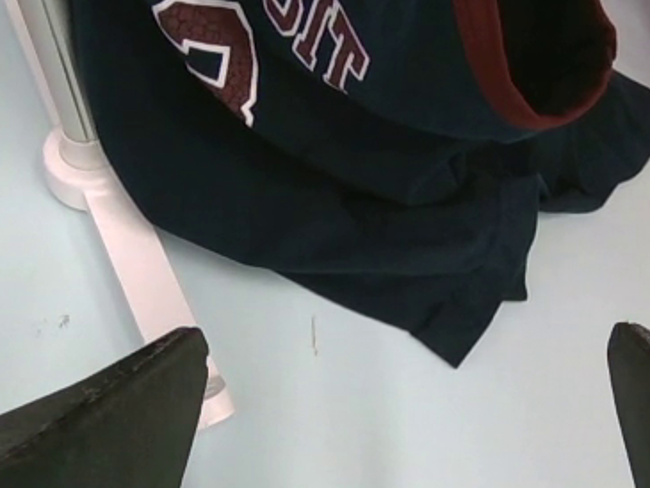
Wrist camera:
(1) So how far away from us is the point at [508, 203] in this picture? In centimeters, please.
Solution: 38.0 cm
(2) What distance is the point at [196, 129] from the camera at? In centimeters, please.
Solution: 39.4 cm
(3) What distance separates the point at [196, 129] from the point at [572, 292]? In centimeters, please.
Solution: 24.9 cm
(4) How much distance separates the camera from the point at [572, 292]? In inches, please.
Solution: 17.0 in
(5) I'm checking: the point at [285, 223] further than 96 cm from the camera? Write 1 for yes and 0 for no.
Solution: 0
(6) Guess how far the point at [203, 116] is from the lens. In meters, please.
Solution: 0.393 m
